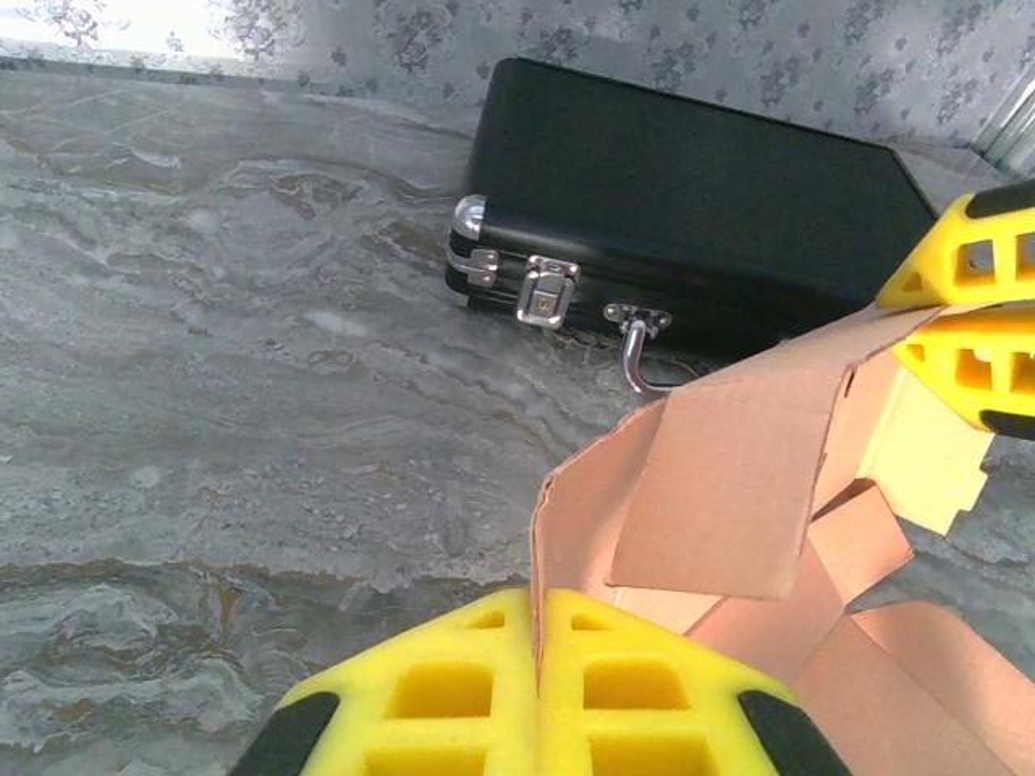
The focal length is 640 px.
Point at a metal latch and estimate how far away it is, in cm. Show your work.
Location: (547, 286)
Edge pixels: (521, 286), (570, 297)
Apparent size = √((570 − 521)² + (297 − 286)²) = 50 px
Physical size ≈ 2.5 cm
Depth = focal length × physical size ÷ apparent size = 640 × 2.5 ÷ 50 = 32.0 cm
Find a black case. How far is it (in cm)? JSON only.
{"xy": [620, 202], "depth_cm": 33.0}
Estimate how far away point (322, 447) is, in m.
0.272
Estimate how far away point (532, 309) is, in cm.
32.3
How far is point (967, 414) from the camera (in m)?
0.159
